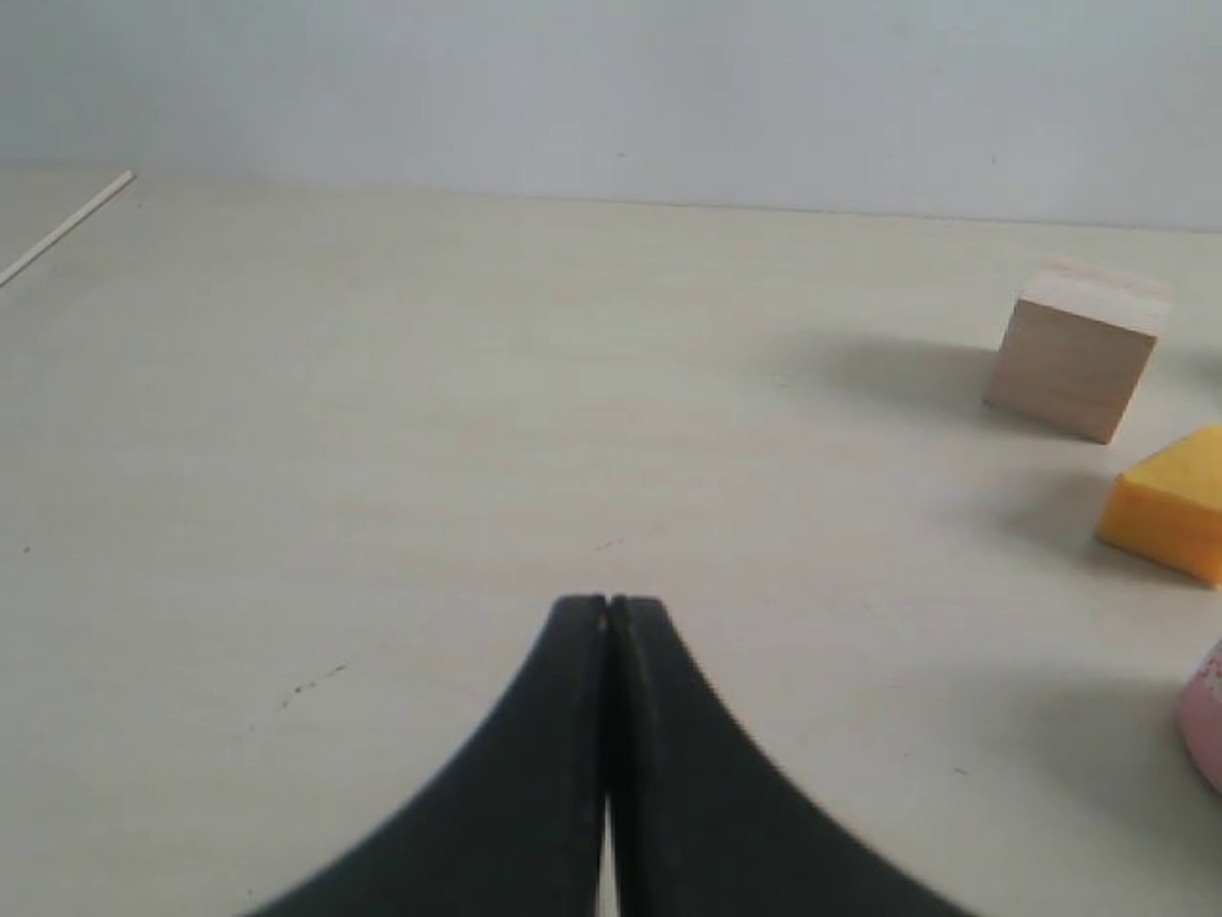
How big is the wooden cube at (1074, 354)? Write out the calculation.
Real span ≈ 8.0 cm
Opposite edges: (1049, 427), (1104, 270)
Apparent span = √((1104 - 1049)² + (427 - 270)²) = 166 px
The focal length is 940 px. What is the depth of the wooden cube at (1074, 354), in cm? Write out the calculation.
Distance from the camera = focal length × real span / apparent span = 940 × 8.0 / 166 = 45.3 cm
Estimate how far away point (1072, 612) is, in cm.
36.0
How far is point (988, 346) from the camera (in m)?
0.52
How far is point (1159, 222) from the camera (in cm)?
65.6
